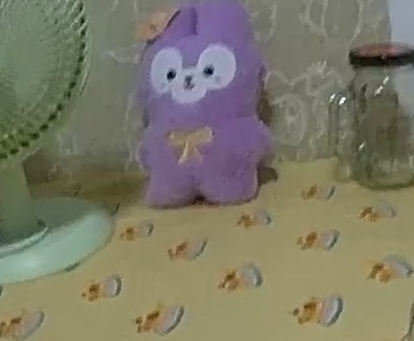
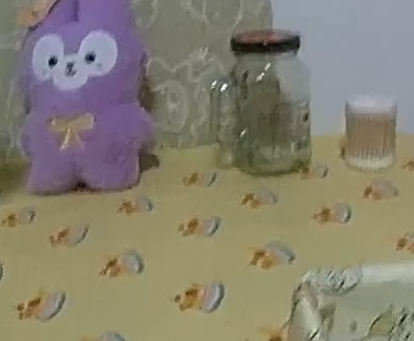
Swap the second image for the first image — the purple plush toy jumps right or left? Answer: right
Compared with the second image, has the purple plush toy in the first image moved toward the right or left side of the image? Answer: right
